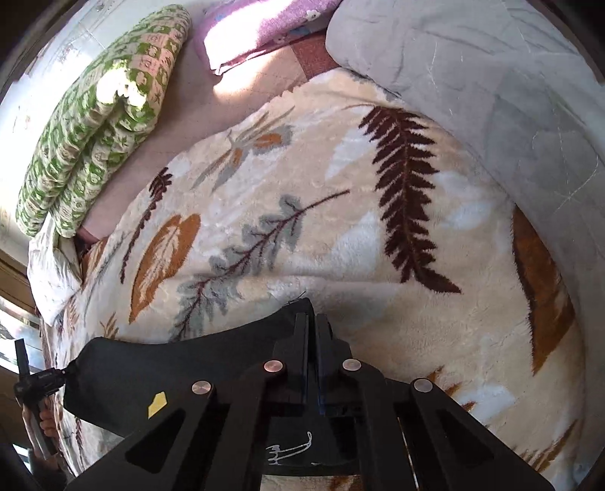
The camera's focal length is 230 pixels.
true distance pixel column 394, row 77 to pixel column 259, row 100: 23.9 centimeters
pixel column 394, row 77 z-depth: 16.6 centimeters
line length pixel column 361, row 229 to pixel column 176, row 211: 25.5 centimeters
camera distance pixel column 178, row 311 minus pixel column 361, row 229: 4.1 centimeters
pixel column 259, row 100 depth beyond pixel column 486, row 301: 21.1 centimeters
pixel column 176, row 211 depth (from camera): 28.1 centimeters
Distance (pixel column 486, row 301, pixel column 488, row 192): 8.5 centimeters
